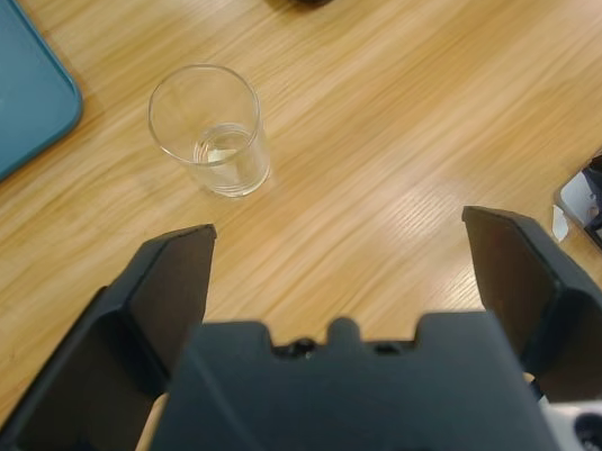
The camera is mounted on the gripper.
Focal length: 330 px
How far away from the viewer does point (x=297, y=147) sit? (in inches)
12.4

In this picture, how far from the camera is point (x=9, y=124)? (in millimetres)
320

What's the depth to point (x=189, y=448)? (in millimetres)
42

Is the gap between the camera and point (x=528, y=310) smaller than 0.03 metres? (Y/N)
N

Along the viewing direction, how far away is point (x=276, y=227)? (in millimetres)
301

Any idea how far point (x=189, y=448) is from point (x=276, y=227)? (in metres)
0.261

